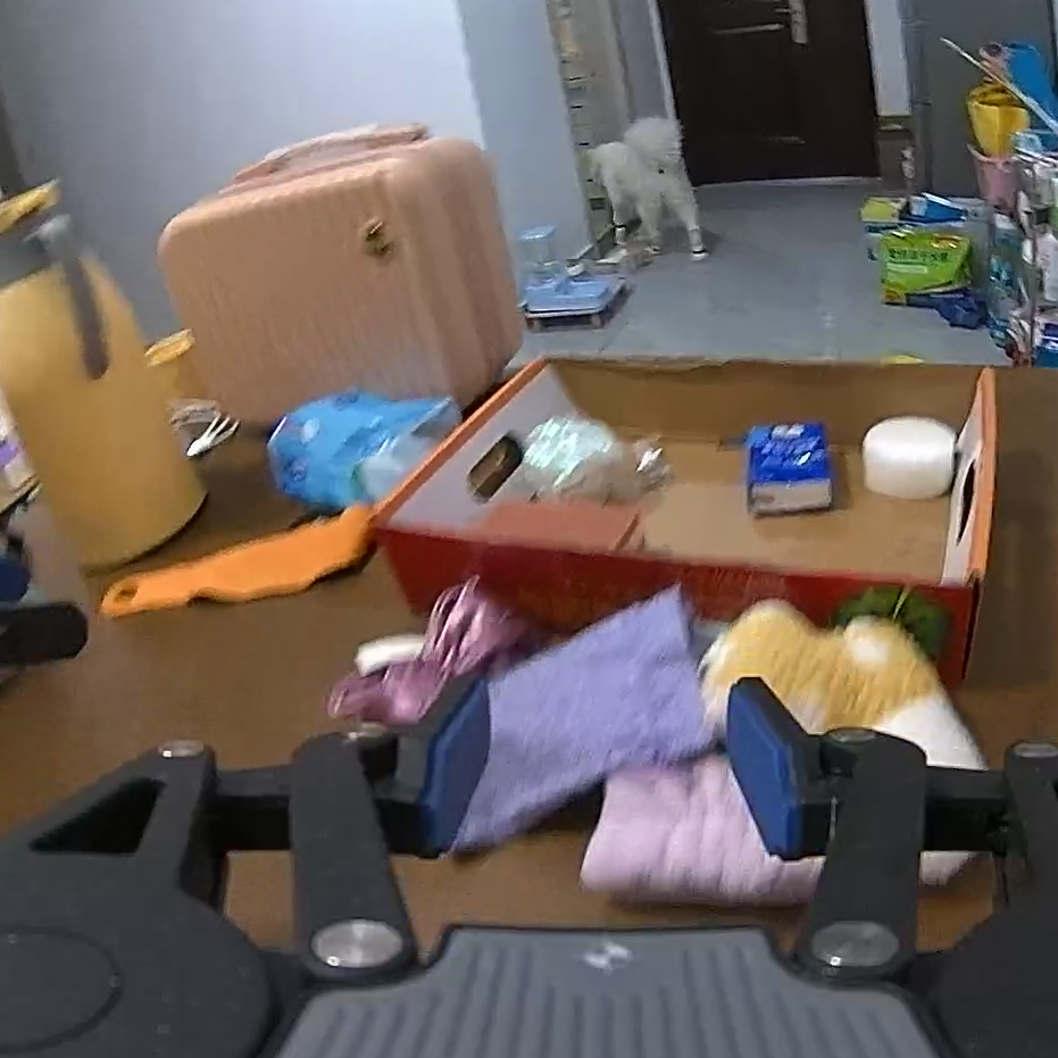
Would a 10 cm slot accommodate the blue tissue pack located at [788, 459] widthwise?
Answer:
Yes
Seen from the camera, which is farther off, the purple knit pouch located at [610, 700] or the blue tissue pack located at [788, 459]?
Answer:
That would be the blue tissue pack.
How far back from the lens is the peach suitcase located at [352, 259]?
Answer:
The peach suitcase located at [352, 259] sits about 63.9 cm away.
what is distance between the purple knit pouch located at [610, 700] and the blue tissue pack located at [788, 459]
Answer:
Around 24.4 cm, point to point.
